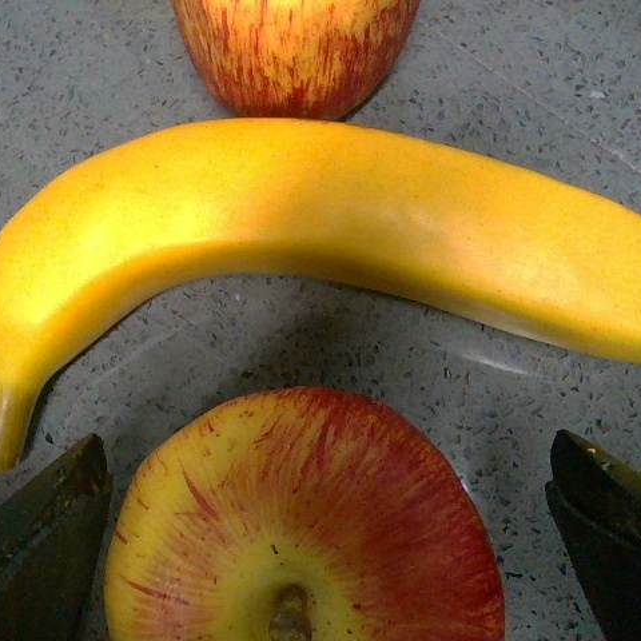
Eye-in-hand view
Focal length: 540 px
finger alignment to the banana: right by 1.5 inches; up by 1.1 inches
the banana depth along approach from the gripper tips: 1.4 inches
